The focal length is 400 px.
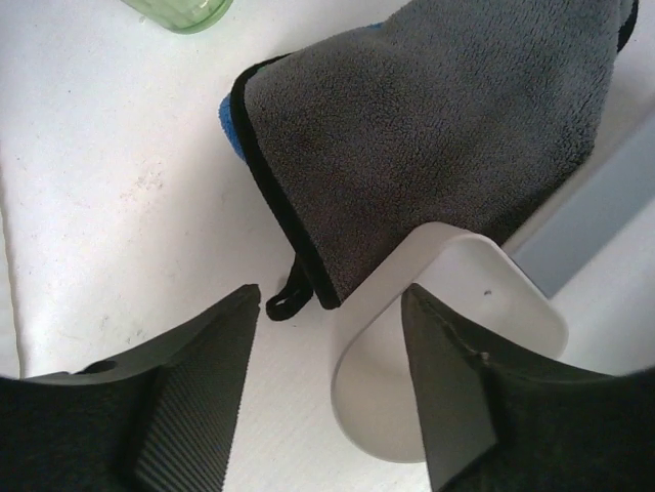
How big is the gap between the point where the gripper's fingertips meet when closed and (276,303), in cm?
5.8

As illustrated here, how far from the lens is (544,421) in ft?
0.169

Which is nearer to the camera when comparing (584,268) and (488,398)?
(488,398)

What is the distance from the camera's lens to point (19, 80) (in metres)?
0.278

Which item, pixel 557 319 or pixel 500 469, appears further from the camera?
pixel 557 319

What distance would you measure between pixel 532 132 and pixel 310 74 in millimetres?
91

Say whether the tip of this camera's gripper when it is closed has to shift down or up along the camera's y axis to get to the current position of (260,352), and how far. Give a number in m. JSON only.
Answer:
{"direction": "down", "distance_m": 0.035}

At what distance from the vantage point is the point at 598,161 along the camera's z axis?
0.156 m

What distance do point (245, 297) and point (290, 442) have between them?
10.3cm

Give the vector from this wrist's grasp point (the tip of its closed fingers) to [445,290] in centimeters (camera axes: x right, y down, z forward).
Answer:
(5.3, -0.1, 1.5)

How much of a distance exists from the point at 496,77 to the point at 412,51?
0.033 metres

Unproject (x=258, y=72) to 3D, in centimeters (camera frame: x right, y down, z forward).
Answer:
(-3.3, -8.0, 18.2)

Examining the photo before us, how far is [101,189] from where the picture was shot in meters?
0.250

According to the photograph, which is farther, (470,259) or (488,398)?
(470,259)

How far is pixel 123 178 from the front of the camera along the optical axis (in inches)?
9.69

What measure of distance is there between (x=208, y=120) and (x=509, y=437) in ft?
0.732

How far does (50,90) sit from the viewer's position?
0.886 feet

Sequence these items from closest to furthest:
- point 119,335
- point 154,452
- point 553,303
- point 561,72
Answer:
point 154,452, point 561,72, point 553,303, point 119,335

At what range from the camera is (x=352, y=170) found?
0.557ft

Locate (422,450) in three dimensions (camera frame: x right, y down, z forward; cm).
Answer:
(3.6, 8.0, 15.8)

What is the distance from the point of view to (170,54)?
247 millimetres

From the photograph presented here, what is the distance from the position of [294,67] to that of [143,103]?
13.0 cm

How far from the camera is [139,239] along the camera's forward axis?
238 millimetres

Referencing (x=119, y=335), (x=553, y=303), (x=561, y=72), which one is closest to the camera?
(x=561, y=72)

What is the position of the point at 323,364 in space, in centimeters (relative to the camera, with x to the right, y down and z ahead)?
(-0.3, 5.6, 19.5)

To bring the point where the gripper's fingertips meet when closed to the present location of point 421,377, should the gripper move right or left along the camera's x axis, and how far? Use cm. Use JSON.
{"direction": "right", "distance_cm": 3.3}

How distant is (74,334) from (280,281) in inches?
5.59
